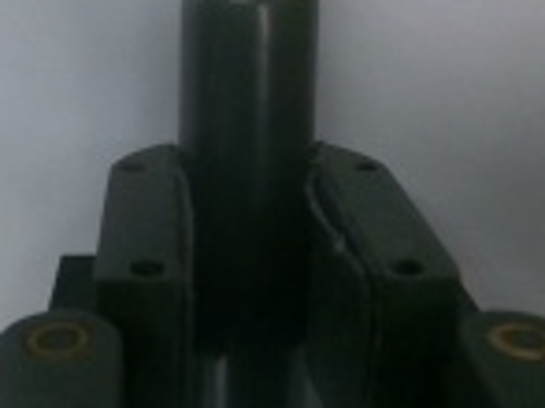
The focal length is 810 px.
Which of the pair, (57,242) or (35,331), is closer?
(35,331)

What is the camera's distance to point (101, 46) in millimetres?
107

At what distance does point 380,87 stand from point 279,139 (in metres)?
0.036

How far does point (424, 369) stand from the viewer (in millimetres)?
73

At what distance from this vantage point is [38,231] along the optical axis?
11.2 centimetres

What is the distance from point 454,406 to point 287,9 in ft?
0.126

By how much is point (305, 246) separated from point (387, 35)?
40mm

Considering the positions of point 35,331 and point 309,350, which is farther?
point 309,350

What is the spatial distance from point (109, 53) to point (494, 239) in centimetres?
5.9

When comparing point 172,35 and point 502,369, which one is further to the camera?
point 172,35

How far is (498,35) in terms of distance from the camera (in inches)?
4.37

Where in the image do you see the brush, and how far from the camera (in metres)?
[246,146], 0.079 metres

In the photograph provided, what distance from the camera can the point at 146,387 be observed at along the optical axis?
0.229 feet

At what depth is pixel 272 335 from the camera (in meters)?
0.084

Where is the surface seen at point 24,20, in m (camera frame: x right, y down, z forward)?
(-0.034, -0.025, 0.106)

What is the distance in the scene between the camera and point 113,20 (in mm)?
107

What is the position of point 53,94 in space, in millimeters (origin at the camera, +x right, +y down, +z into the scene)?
(-30, -15, 108)

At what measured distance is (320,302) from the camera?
8.2 cm
